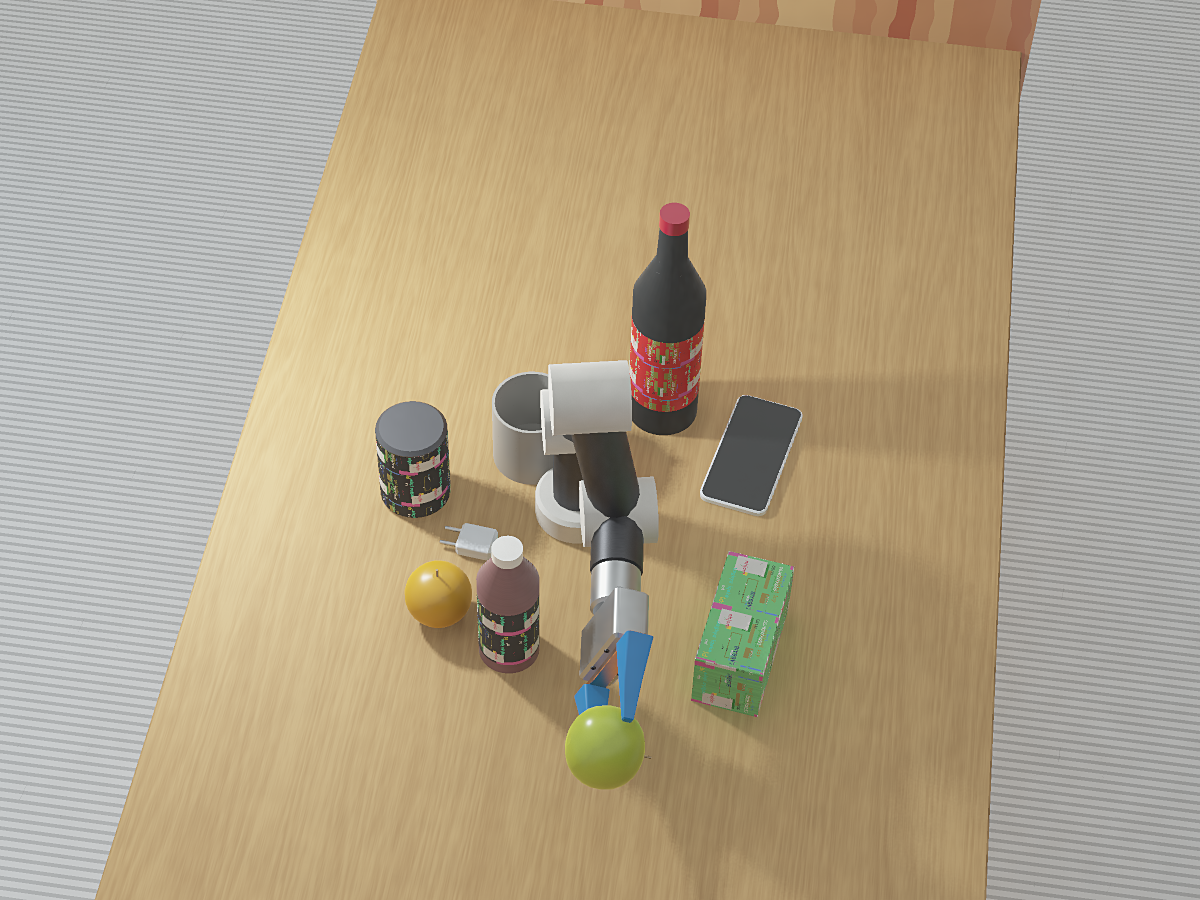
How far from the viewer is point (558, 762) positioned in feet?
7.30

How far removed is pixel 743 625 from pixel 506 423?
13.37 inches

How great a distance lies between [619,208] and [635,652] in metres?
0.77

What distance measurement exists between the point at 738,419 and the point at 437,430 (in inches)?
13.77

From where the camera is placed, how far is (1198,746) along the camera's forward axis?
3059 mm

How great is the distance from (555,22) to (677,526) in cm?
80.9

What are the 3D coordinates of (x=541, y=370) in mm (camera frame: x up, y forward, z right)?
(88, 2541, -65)

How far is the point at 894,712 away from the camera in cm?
226.9

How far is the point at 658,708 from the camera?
2266 mm

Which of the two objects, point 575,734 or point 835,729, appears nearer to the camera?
point 575,734

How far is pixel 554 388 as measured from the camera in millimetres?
2085

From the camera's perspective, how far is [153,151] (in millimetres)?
3732

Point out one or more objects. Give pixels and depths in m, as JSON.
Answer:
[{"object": "phone", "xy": [751, 455], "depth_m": 2.460}, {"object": "bottle", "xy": [667, 332], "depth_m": 2.356}]

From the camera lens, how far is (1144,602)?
3.21 m

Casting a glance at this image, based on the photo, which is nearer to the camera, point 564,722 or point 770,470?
point 564,722

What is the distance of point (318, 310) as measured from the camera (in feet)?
8.50

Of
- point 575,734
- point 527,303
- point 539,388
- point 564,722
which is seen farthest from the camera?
point 527,303

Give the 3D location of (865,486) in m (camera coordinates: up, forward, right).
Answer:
(-0.039, 2.447, 0.283)
